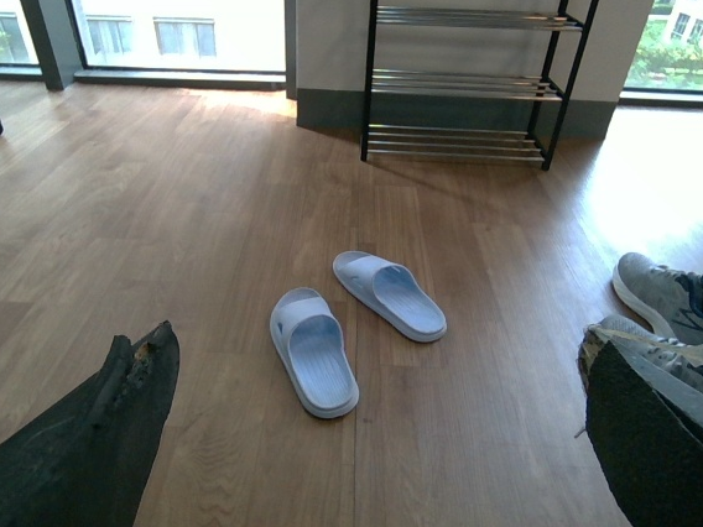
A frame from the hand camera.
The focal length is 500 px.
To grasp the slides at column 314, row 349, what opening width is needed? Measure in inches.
~3.6 in
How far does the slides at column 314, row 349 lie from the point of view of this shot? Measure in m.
~0.723 m
